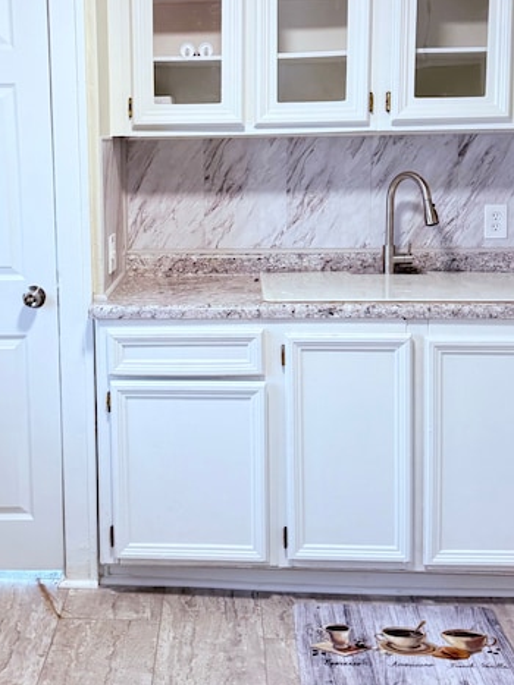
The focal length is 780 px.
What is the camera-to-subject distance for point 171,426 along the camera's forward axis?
2.41 metres

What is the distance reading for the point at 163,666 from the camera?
87.2 inches

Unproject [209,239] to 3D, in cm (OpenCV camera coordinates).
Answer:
(-18, -38, 286)

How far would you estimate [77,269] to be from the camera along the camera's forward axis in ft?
7.71

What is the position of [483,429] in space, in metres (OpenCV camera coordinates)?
(0.66, 0.24, 2.43)

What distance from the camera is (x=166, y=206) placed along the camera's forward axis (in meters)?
2.82

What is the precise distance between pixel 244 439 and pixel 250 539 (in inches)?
12.2

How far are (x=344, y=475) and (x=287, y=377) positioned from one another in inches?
13.5

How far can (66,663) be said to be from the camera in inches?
87.0

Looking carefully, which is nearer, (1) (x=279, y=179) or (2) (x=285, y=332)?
(2) (x=285, y=332)

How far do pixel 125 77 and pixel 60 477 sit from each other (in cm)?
128

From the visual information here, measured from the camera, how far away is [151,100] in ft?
7.89

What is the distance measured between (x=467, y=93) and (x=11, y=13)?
1427mm

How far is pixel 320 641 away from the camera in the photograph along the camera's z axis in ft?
7.73

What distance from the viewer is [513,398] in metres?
2.40

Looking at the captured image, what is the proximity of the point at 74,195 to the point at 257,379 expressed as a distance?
0.78 metres

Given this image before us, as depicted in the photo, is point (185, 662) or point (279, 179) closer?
point (185, 662)

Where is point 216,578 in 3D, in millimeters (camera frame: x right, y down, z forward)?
(-134, 729, 2574)

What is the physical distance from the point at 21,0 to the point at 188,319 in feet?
3.49

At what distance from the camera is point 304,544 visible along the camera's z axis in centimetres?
250
